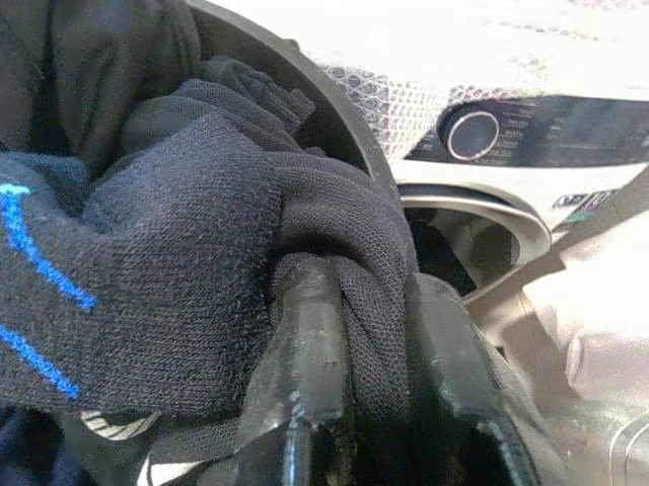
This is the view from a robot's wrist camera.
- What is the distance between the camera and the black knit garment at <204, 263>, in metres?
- Maybe 0.077 m.
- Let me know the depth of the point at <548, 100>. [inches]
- Looks like 13.1 in.
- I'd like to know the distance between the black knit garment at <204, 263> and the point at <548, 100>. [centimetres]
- About 34.9 cm, straight-line.
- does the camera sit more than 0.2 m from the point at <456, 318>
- no
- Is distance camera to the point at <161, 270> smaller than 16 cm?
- yes
